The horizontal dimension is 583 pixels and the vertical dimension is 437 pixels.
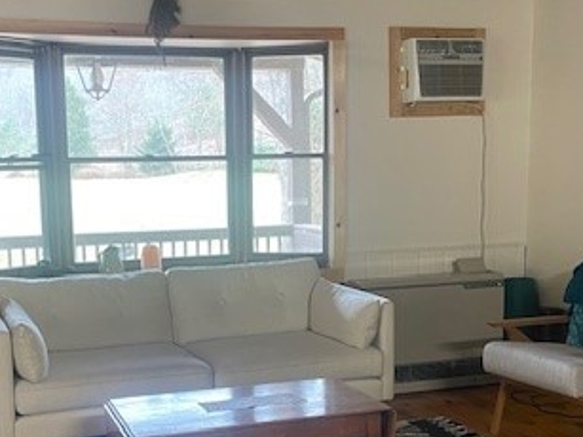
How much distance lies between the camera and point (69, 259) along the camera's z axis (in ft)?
15.6

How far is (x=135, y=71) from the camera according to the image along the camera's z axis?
4861mm

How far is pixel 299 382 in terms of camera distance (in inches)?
142

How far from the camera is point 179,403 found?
3.27 meters

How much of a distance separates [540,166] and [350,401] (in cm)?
271

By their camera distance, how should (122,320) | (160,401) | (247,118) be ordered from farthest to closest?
(247,118) → (122,320) → (160,401)

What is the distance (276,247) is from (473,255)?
1.23 meters

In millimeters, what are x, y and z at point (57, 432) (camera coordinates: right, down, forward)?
(-988, 903, 3625)

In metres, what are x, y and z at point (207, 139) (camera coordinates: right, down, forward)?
(-0.48, -0.45, 5.02)

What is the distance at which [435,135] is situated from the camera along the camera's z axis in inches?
208

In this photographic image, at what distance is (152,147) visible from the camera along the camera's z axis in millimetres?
4910

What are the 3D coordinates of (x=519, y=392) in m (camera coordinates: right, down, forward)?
(1.28, 0.98, 4.99)

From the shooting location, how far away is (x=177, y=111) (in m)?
4.96

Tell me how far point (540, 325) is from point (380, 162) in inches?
50.4

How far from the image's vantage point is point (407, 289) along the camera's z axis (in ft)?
16.2

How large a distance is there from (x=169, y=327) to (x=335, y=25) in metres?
1.93

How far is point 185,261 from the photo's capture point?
4995 millimetres

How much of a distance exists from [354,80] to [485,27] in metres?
0.91

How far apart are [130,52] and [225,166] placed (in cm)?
82

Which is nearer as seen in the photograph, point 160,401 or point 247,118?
point 160,401

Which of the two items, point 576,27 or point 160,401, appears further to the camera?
point 576,27

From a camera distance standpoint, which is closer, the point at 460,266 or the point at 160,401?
the point at 160,401

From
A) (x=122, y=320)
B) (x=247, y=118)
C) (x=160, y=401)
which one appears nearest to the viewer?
(x=160, y=401)
